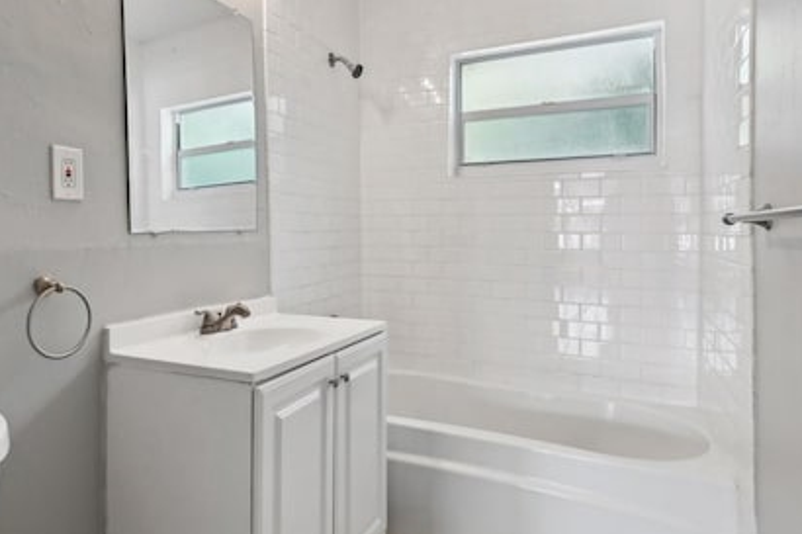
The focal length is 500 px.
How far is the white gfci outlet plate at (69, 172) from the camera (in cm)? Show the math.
Edge pixels: (66, 145), (67, 200)
Real size ≈ 13.9 cm
Size in the image = √((67 - 66)² + (200 - 145)²) = 55 px
Depth = focal length × real size / size in the image = 500 × 13.9 / 55 = 126.4 cm
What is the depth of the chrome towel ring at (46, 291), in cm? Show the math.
Edge pixels: (51, 277), (52, 360)
Real size ≈ 20.1 cm
Size in the image = √((52 - 51)² + (360 - 277)²) = 83 px
Depth = focal length × real size / size in the image = 500 × 20.1 / 83 = 121.1 cm
